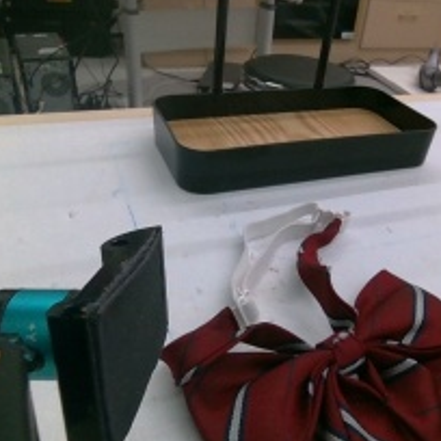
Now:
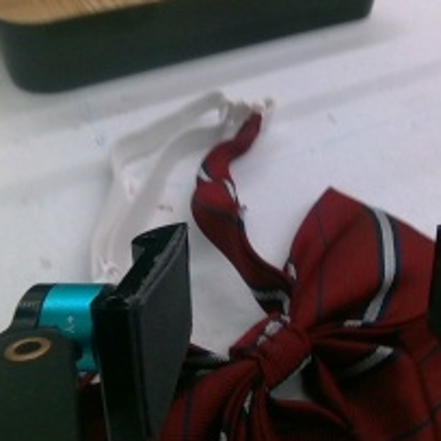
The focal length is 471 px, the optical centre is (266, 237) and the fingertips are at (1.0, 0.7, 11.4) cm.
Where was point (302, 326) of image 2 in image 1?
[361, 338]
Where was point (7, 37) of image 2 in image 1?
[181, 156]
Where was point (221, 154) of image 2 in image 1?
[313, 240]
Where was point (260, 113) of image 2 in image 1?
[340, 219]
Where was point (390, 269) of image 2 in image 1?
[419, 319]
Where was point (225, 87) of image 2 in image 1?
[318, 201]
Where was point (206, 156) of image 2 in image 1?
[303, 241]
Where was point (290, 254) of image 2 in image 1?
[356, 303]
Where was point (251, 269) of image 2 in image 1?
[332, 303]
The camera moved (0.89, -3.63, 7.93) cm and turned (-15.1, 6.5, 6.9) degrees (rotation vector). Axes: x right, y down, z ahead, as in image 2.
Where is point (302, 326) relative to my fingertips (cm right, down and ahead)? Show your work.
In image 1: (361, 338)
Lens distortion: small
Without the rotation = (361, 338) rotated by (15.1, -6.5, -6.9) degrees = (309, 203)
Disparity in y = 203 − 326 = -123 px
Pixels from centre = 203 − 237 = -34 px
Depth = (focal length × move down − pixels from centre × move ahead) ÷ disparity = (471 × (-3.63) − (-34) × 7.93) ÷ (-123) = (-1709.73 − (-269.62)) ÷ (-123) = -1440.11 ÷ (-123) = 11.7 cm
Right of the camera = (x − centre x) × depth ÷ focal length = (302 − 266) × 11.7 ÷ 471 = 0.9 cm
Down from the camera = (y − centre y) × depth ÷ focal length = (326 − 237) × 11.7 ÷ 471 = 2.2 cm
Offset = (right, down, depth) − fingertips = (0.9, 2.2, 11.7) − (1.0, 0.7, 11.4) = (-0.1, 1.5, 0.3) cm
Between the fingers? maybe
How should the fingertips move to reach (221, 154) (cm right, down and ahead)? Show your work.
In image 1: (313, 240)
Lens distortion: small
Without the rotation = (313, 240) rotated by (15.1, -6.5, -6.9) degrees = (252, 111)
Disparity in y = 111 − 154 = -43 px
Pixels from centre = 111 − 237 = -126 px
Depth = (focal length × move down − pixels from centre × move ahead) ÷ disparity = (471 × (-3.63) − (-126) × 7.93) ÷ (-43) = (-1709.73 − (-999.18)) ÷ (-43) = -710.55 ÷ (-43) = 16.5 cm
Right of the camera = (x − centre x) × depth ÷ focal length = (221 − 266) × 16.5 ÷ 471 = -1.6 cm
Down from the camera = (y − centre y) × depth ÷ focal length = (154 − 237) × 16.5 ÷ 471 = -2.9 cm
Offset = (right, down, depth) − fingertips = (-1.6, -2.9, 16.5) − (1.0, 0.7, 11.4) = (-2.6, -3.6, 5.1) cm
Between the fingers? no
